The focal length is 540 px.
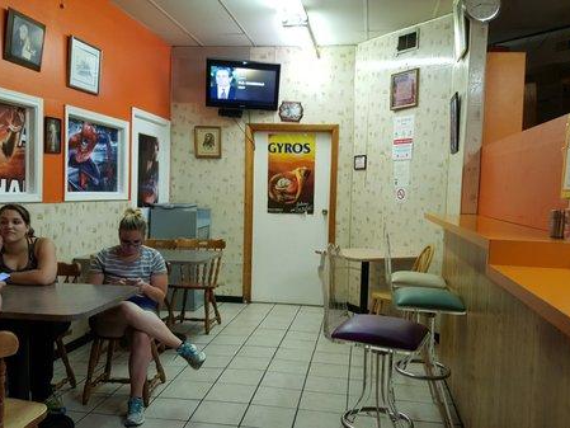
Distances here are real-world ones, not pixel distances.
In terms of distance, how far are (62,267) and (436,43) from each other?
11.9 feet

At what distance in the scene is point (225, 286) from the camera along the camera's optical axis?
606cm

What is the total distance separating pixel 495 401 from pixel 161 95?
4.52 metres

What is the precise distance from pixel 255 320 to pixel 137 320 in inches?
90.6

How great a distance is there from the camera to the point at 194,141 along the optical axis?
5917 mm

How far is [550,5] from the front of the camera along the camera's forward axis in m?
4.62

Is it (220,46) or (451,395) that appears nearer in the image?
(451,395)

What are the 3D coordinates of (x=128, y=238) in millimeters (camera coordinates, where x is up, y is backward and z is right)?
(-146, -3251, -945)

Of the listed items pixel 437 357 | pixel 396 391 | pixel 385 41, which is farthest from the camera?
pixel 385 41

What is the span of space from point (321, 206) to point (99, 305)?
12.0ft

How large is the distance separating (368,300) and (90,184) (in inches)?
109

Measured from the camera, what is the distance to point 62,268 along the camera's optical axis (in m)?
3.51

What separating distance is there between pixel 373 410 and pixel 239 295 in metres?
3.18

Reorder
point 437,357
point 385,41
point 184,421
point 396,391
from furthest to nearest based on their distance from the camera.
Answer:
point 385,41 → point 437,357 → point 396,391 → point 184,421

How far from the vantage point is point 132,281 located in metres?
3.31

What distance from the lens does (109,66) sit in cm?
451

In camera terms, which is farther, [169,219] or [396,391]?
[169,219]

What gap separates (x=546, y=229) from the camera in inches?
87.9

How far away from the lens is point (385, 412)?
9.66 feet

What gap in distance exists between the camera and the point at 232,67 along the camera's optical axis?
18.4 ft

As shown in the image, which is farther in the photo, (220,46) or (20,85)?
(220,46)

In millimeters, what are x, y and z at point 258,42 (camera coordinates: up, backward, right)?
(1793, -5655, -280)

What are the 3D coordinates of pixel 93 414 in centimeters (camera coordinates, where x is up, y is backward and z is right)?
(-112, -301, -107)
